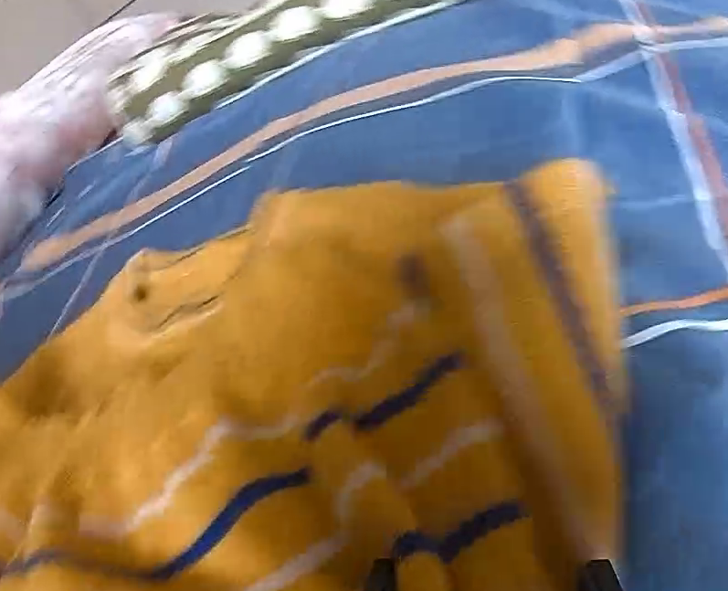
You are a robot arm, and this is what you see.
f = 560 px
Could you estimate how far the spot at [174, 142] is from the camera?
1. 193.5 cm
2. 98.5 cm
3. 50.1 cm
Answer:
3
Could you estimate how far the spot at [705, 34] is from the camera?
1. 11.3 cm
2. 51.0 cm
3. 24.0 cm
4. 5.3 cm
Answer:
3
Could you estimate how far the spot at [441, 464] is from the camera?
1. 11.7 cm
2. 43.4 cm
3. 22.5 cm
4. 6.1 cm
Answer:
1
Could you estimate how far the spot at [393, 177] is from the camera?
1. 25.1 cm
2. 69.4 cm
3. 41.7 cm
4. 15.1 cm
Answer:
1
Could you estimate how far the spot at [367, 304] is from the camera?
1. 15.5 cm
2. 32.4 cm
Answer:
1
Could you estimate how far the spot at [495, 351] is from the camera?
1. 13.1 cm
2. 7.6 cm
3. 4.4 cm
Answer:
1
